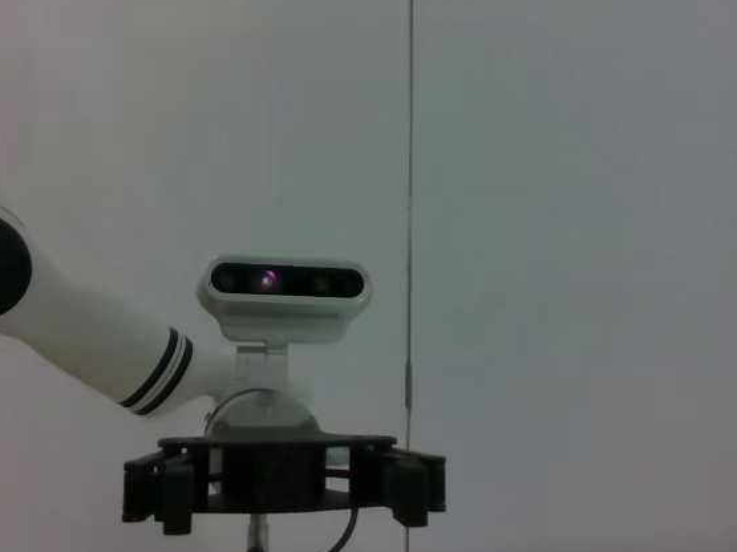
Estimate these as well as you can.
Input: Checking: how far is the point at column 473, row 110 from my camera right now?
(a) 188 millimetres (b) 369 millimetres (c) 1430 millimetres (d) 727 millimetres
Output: d
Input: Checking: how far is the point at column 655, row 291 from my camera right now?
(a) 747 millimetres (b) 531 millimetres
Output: a
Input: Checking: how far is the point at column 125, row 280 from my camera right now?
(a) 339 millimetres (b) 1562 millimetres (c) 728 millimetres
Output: c
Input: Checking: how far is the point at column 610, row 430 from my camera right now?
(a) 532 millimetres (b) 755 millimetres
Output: b
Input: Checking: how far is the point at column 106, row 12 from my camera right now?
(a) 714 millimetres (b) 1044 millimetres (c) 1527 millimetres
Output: a
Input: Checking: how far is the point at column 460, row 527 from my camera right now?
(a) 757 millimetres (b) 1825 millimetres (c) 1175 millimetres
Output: a
